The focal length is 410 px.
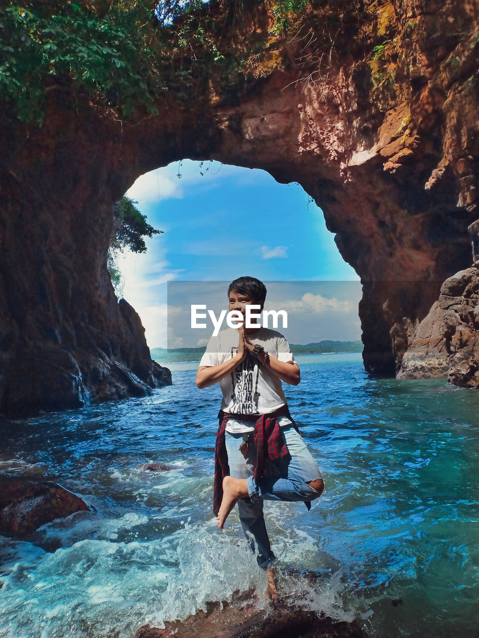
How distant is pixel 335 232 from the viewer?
1765 centimetres

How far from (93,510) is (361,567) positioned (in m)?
2.45

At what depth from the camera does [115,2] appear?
10038 millimetres

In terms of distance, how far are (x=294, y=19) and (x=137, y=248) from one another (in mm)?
11726

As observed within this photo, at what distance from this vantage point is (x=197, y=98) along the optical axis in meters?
12.4

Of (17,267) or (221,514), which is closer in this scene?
(221,514)

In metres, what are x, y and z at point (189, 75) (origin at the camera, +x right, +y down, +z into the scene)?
(-1.48, -7.26, 12.18)

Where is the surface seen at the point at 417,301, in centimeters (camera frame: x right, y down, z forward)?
(703, -69, 1613)

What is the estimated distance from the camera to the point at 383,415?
7.98 m

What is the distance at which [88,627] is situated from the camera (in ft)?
7.01

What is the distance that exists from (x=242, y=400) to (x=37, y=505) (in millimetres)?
2422

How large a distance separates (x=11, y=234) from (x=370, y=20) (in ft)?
37.9

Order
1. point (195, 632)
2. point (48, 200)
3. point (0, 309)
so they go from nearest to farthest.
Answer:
point (195, 632) → point (0, 309) → point (48, 200)

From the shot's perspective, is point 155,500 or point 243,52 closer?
point 155,500

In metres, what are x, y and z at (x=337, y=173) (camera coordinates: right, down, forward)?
(3.31, -4.89, 13.72)

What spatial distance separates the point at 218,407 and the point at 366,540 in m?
8.65

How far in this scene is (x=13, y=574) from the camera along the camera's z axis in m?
2.71

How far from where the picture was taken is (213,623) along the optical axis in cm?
214

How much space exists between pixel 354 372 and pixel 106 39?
66.1 ft

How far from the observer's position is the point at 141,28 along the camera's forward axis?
1090cm

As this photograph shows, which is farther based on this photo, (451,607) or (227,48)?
(227,48)

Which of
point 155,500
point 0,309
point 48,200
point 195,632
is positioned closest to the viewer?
point 195,632

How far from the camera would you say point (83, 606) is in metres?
2.32
